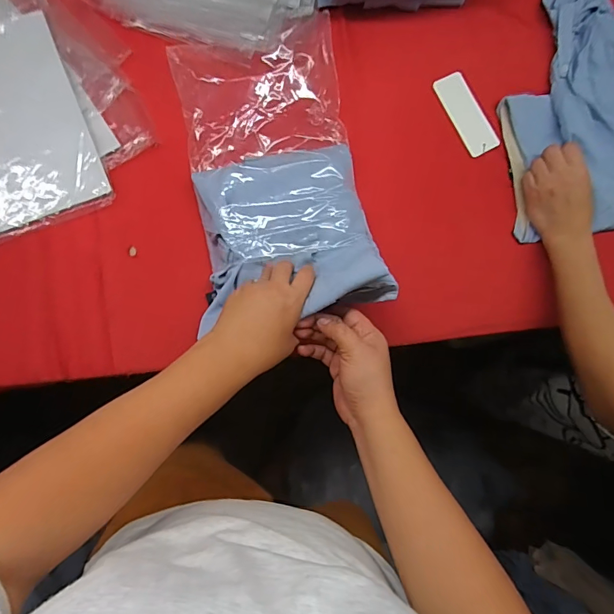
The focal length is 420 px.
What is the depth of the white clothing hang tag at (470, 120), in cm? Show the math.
Edges: (444, 77), (487, 152)
Actual size ≈ 12.3 cm
Apparent size = sqrt((487 - 444)^2 + (152 - 77)^2) = 86 px
Distance from the camera = focal length * actual size / apparent size = 420 * 12.3 / 86 = 60.1 cm
